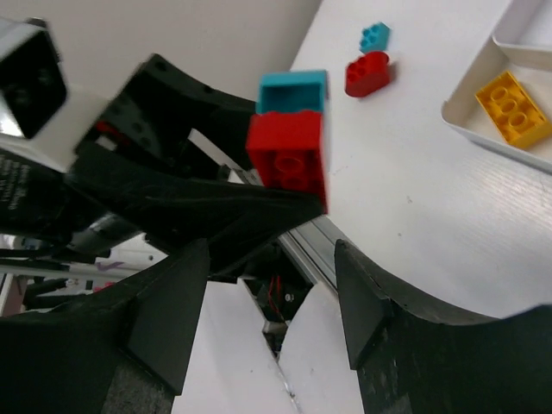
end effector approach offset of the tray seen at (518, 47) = 20 centimeters
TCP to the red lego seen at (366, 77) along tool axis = 32 centimeters
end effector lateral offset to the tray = right by 20 centimeters
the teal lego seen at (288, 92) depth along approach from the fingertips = 6 centimeters
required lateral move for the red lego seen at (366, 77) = right
